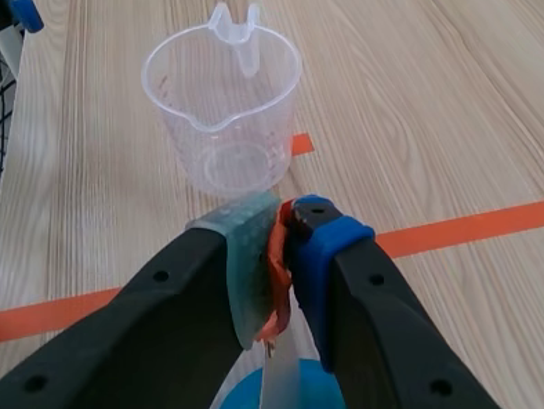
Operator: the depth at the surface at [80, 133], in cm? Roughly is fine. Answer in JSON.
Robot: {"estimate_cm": 43}
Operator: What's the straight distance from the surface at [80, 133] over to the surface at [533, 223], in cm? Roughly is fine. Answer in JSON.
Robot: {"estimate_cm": 34}
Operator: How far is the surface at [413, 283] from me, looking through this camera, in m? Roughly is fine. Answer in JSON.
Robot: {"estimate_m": 0.32}
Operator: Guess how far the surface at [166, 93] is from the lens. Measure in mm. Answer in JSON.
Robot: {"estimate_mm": 344}
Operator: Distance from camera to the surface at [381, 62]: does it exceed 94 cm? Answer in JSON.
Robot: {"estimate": false}
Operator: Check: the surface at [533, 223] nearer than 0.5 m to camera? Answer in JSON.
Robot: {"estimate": true}
